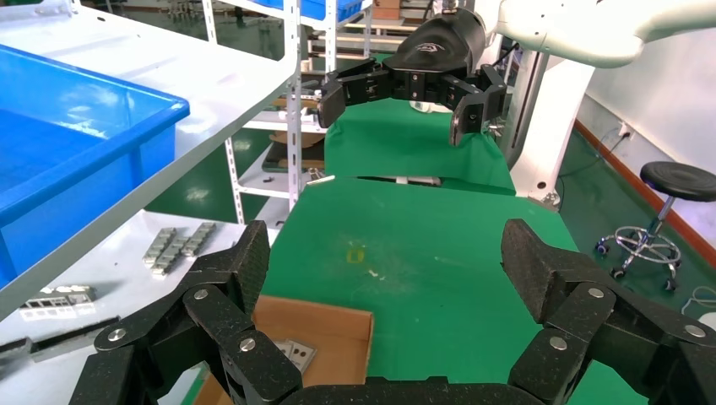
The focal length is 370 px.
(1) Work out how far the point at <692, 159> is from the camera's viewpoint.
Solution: 2220mm
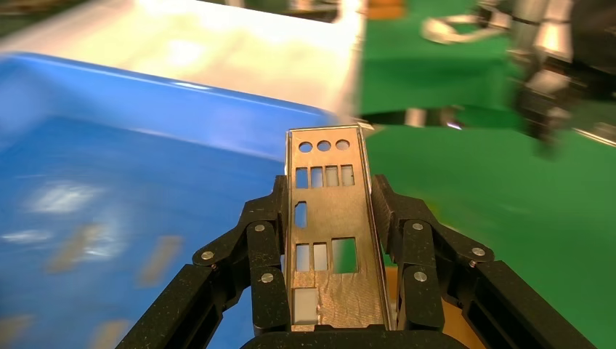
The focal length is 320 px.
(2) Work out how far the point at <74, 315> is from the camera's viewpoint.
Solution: 210mm
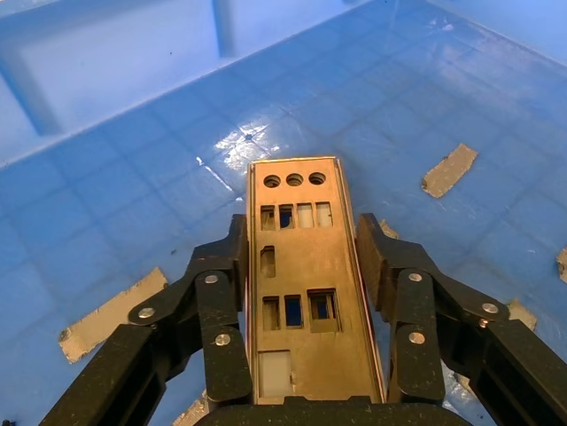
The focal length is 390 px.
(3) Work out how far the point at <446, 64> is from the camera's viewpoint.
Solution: 268mm
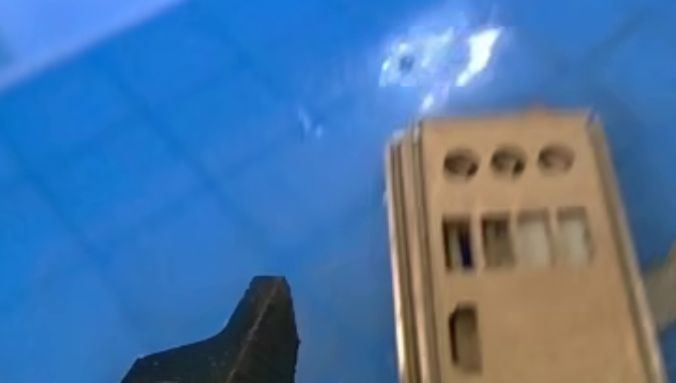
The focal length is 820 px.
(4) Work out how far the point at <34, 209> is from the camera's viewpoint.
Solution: 217mm
